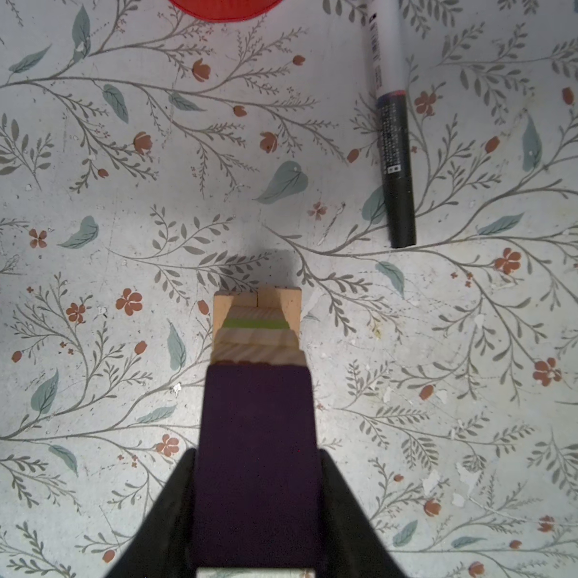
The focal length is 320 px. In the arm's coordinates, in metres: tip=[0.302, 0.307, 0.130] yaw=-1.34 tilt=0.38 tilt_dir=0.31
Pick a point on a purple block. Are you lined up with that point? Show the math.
Purple block: at (256, 466)
Where the gripper would land: (254, 466)
Error right in the image ≈ 0.001 m
Error up in the image ≈ 0.010 m
Image right, in the arm's axes = (cos(yaw), sin(yaw)) = (cos(-1.34), sin(-1.34)) = (0.229, -0.973)
Image up, in the arm's axes = (-sin(yaw), cos(yaw)) = (0.973, 0.229)
Move = error right × image right + error up × image up = 0.001 × (0.229, -0.973) + 0.010 × (0.973, 0.229) = (0.010, 0.001) m
Target = tip + move = (0.302, 0.307) + (0.010, 0.001) = (0.312, 0.308) m
Distance to move = √(0.010² + 0.001²) = 0.010 m
Lined up (within 0.02 m)? 0.010 < 0.02, so yes
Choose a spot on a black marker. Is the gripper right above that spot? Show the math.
Black marker: at (385, 32)
Where the gripper would land: (254, 466)
Error right in the image ≈ 0.069 m
Error up in the image ≈ 0.171 m
Image right, in the arm's axes = (cos(yaw), sin(yaw)) = (cos(-1.34), sin(-1.34)) = (0.229, -0.973)
Image up, in the arm's axes = (-sin(yaw), cos(yaw)) = (0.973, 0.229)
Move = error right × image right + error up × image up = 0.069 × (0.229, -0.973) + 0.171 × (0.973, 0.229) = (0.182, -0.028) m
Target = tip + move = (0.302, 0.307) + (0.182, -0.028) = (0.484, 0.279) m
Distance to move = √(0.182² + (-0.028)²) = 0.184 m
Lined up (within 0.02 m)? 0.184 ≥ 0.02, so no
